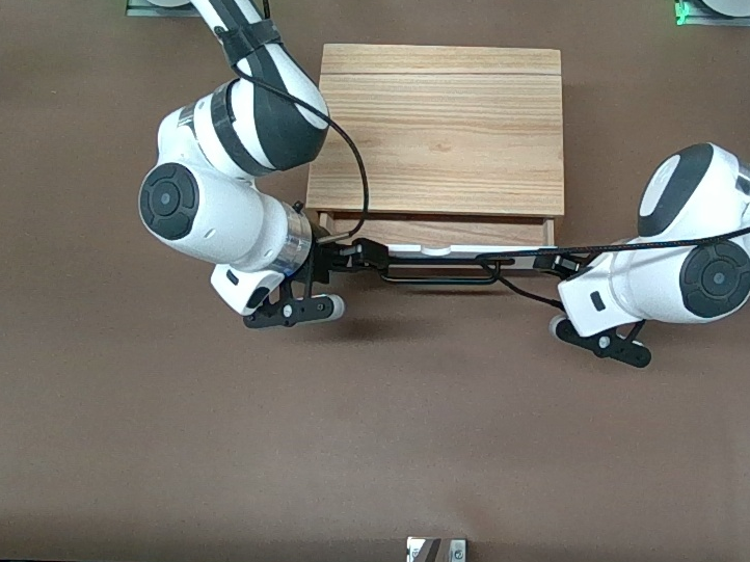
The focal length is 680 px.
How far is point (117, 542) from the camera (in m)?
0.966
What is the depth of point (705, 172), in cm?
62.4
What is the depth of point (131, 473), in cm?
100.2
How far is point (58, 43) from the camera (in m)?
1.243
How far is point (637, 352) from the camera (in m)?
0.762
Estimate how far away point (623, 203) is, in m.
1.141
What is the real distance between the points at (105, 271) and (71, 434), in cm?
25.6
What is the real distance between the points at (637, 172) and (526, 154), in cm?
31.3
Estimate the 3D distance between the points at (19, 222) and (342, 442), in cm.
65.7
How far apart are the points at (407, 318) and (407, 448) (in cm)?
19.8
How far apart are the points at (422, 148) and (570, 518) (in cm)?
57.4
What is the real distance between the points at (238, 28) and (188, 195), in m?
0.164
